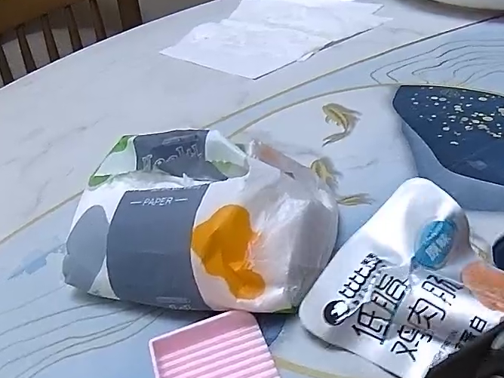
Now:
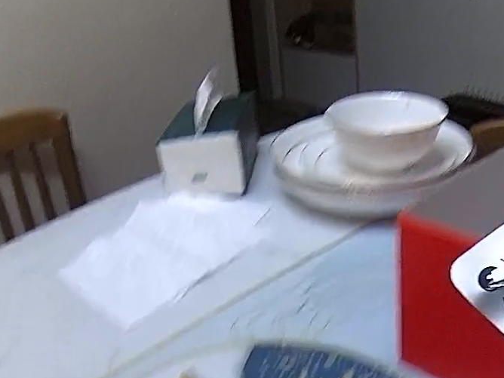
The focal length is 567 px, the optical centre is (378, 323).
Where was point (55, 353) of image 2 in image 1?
[170, 102]
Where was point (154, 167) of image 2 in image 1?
hidden
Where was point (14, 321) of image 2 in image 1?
[114, 89]
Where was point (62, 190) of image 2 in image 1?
hidden
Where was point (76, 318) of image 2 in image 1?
[190, 78]
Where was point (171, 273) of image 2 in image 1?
[292, 42]
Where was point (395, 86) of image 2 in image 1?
out of view
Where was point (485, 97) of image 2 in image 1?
out of view
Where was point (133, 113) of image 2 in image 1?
out of view
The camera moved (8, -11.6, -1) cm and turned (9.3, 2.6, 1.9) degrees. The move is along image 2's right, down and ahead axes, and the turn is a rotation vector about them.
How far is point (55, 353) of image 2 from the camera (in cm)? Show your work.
Same point in image 1: (170, 102)
Lens distortion: too large to triangulate
Depth by eye: about 38.7 cm
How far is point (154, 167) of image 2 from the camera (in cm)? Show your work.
Same point in image 1: hidden, so can't triangulate
Depth by eye: about 128.4 cm
